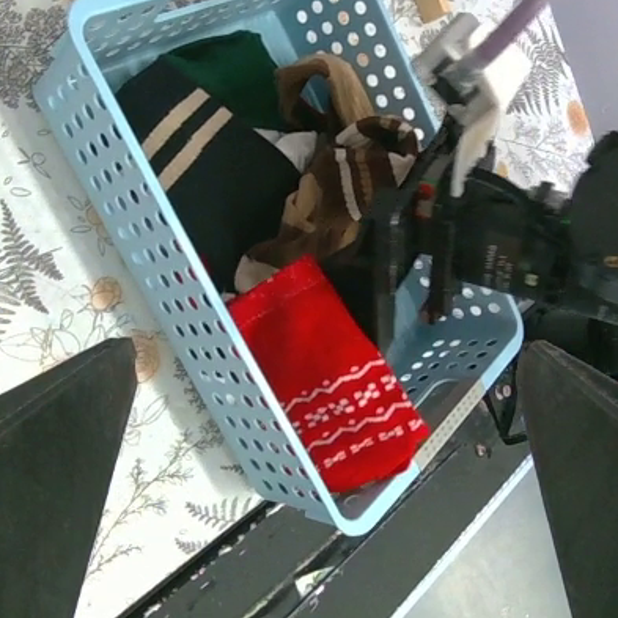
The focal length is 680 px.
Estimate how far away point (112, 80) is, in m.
0.38
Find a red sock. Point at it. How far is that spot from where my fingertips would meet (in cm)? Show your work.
Where the fingertips would meet: pixel (326, 346), depth: about 14.9 cm
Red sock: pixel (331, 378), depth: about 35.4 cm
Forward = object depth - fingertip depth = 35.4 - 14.9 = 20.5 cm
Right of the fingertips: about -0.1 cm
Down from the fingertips: about 4.3 cm
Straight-line distance = sqrt(forward^2 + right^2 + down^2) = sqrt(20.5^2 + (-0.1)^2 + 4.3^2) = 20.9 cm
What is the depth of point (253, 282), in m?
0.38
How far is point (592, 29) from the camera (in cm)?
78.1
